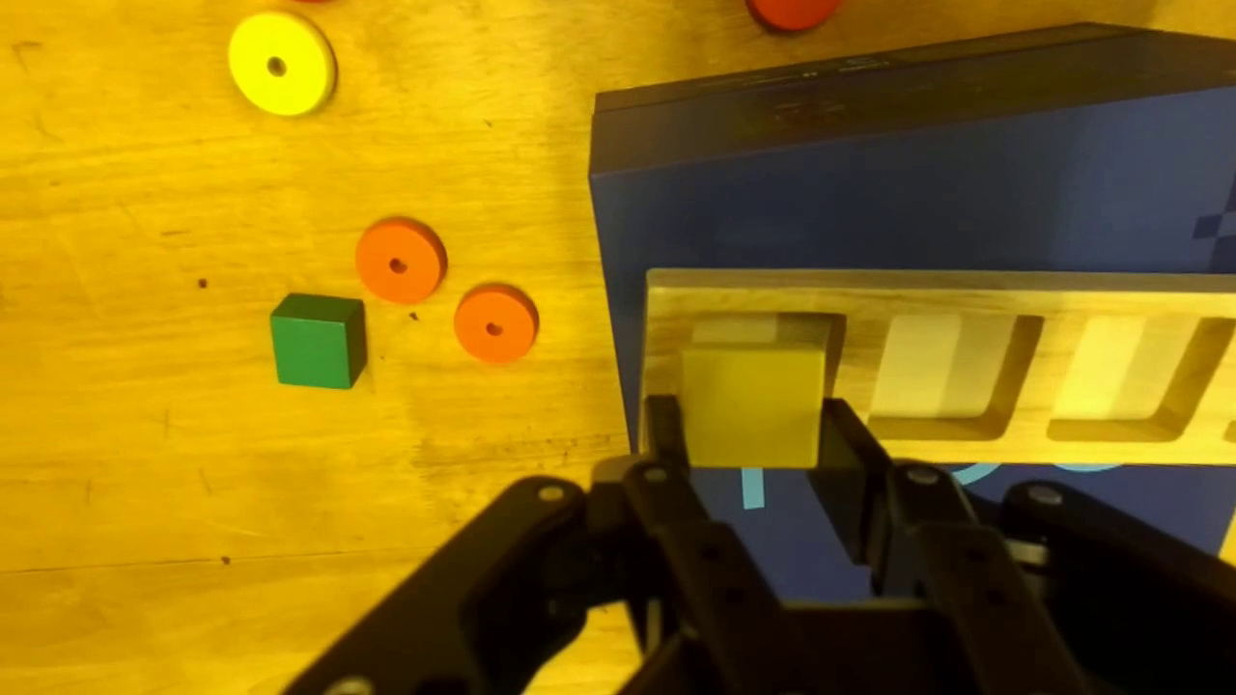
the yellow block @ x=753, y=405_width: 3.1cm
the blue box @ x=869, y=204 depth (from camera): 17.7cm
